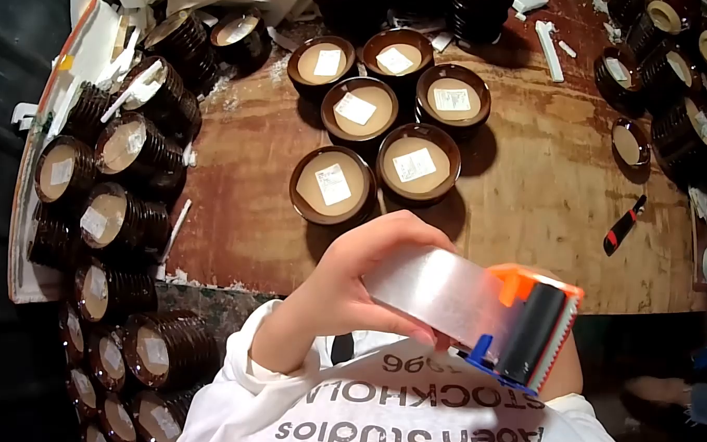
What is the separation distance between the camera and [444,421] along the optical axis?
7.85 inches

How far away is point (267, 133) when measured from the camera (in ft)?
2.43

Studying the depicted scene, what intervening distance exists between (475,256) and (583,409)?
16.10 inches

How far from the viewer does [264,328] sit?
0.826 ft

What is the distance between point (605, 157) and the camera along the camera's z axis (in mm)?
617

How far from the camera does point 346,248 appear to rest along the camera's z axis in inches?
7.73

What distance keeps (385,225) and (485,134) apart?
57.9 centimetres

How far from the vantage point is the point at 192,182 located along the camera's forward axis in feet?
2.44

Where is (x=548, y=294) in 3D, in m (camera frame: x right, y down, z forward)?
(0.100, 0.036, 0.139)

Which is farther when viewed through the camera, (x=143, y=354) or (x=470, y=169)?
(x=470, y=169)

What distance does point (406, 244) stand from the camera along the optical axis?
0.624 feet

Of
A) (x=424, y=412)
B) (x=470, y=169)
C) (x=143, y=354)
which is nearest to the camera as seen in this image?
(x=424, y=412)

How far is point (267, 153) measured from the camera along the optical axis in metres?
0.73

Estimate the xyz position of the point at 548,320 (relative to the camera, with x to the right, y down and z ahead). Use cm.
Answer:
(9.8, 4.8, 13.3)

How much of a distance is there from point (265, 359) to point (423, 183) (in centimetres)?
42.4

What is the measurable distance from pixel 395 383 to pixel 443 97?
1.782ft

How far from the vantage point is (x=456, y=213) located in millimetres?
645

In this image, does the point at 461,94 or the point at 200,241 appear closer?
the point at 461,94

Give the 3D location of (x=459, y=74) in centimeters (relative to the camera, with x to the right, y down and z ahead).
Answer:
(19.9, -28.8, 54.8)

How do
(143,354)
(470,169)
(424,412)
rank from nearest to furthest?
(424,412), (143,354), (470,169)

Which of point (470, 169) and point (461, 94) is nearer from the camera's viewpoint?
point (461, 94)

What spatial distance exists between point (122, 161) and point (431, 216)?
2.170ft

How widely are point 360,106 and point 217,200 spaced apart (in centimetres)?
40.0
